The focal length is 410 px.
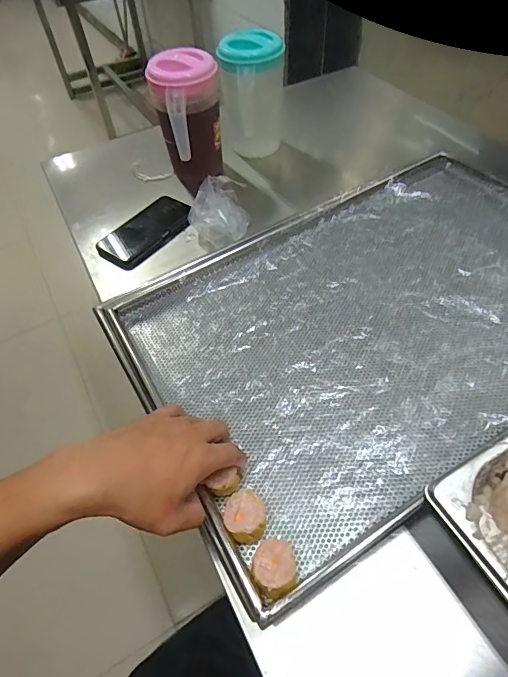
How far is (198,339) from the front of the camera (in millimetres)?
539

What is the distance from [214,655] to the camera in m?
0.392

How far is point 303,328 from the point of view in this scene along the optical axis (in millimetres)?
528

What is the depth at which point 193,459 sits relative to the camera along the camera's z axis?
0.331 metres

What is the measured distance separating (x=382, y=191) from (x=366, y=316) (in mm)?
256

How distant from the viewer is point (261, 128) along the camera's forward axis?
0.752 metres

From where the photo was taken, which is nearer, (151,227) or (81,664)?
(151,227)

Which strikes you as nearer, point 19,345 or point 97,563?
point 97,563

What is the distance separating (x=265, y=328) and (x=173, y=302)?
0.140 meters

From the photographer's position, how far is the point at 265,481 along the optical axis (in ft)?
1.339

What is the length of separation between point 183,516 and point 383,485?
19.2cm

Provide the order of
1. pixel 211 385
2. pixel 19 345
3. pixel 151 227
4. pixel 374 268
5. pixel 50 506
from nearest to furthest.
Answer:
1. pixel 50 506
2. pixel 211 385
3. pixel 374 268
4. pixel 151 227
5. pixel 19 345

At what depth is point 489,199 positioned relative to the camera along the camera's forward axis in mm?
634

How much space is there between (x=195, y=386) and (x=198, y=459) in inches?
6.37

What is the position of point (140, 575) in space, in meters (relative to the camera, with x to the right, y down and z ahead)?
(-0.331, 0.693, 1.200)

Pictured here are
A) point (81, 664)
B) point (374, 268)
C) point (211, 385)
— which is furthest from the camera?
point (81, 664)

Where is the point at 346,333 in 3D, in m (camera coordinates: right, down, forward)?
(0.117, -0.006, 0.518)

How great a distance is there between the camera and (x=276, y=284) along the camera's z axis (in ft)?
1.905

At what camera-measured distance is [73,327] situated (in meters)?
1.625

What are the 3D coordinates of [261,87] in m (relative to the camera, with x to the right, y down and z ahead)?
(0.013, -0.427, 0.700)

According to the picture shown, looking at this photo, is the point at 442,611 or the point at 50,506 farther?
the point at 442,611

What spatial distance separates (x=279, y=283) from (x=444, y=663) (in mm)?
440

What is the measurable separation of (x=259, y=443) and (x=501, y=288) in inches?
14.69
